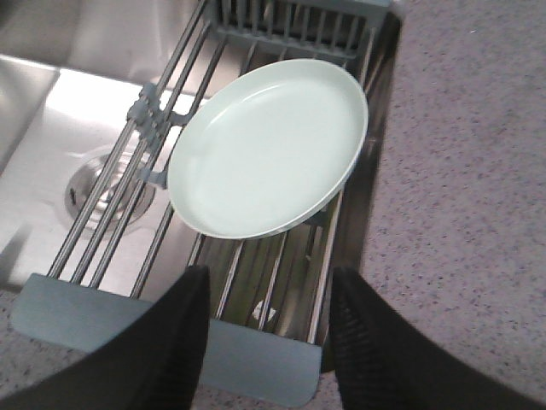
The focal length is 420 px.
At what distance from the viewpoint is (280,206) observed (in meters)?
0.341

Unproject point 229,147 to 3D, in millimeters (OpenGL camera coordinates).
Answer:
(-44, 42, -402)

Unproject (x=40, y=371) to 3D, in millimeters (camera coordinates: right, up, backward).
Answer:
(-152, -116, -273)

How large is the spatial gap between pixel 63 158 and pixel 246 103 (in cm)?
27.9

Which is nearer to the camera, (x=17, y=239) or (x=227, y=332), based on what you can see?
(x=227, y=332)

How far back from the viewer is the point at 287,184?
1.154 feet

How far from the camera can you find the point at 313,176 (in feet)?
1.123

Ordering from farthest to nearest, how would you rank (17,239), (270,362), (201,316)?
1. (17,239)
2. (270,362)
3. (201,316)

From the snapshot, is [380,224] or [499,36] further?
[499,36]

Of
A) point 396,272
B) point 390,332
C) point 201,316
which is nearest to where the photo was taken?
point 390,332

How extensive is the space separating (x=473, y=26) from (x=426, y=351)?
0.406 m

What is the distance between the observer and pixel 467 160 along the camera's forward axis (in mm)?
329

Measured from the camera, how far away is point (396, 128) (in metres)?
0.342

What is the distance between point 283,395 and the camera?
0.238 m

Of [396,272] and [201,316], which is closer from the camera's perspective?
[201,316]

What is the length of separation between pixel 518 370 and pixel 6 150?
58.8cm

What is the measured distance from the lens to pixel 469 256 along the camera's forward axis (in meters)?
0.292

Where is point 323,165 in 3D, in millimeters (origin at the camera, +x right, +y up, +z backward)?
(40, 21, -342)

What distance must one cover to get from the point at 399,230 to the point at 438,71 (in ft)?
0.527

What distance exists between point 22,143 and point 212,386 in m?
0.461

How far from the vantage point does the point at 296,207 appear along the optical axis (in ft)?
1.085

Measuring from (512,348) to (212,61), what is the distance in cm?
38.0

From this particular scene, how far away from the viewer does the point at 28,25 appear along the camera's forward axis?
0.544 m
